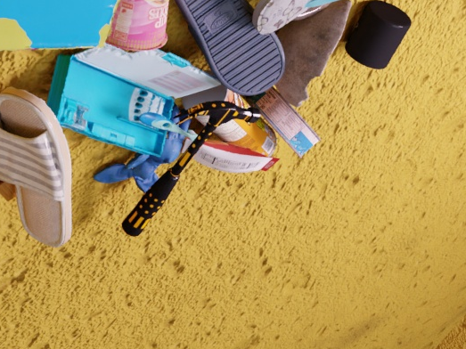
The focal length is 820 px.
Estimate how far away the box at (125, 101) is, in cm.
111.4
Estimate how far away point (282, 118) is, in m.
1.301
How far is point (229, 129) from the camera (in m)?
1.258
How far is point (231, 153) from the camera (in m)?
1.267
